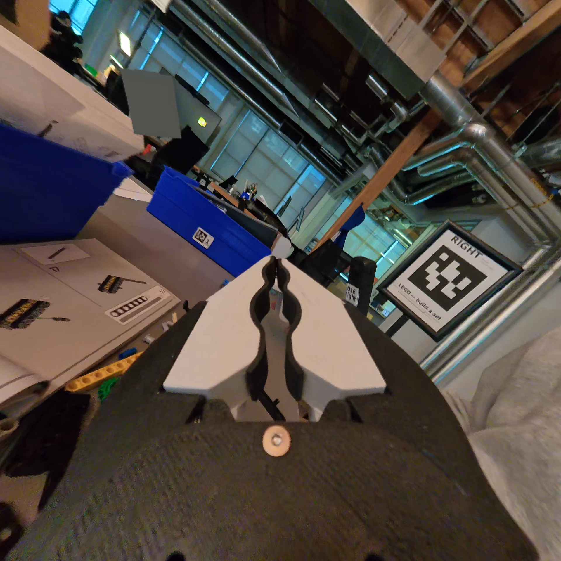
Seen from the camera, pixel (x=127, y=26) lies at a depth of 4.972 m.
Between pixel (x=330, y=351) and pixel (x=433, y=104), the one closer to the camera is pixel (x=330, y=351).
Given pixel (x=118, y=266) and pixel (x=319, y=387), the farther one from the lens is pixel (x=118, y=266).
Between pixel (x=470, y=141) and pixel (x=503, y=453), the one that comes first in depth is pixel (x=503, y=453).
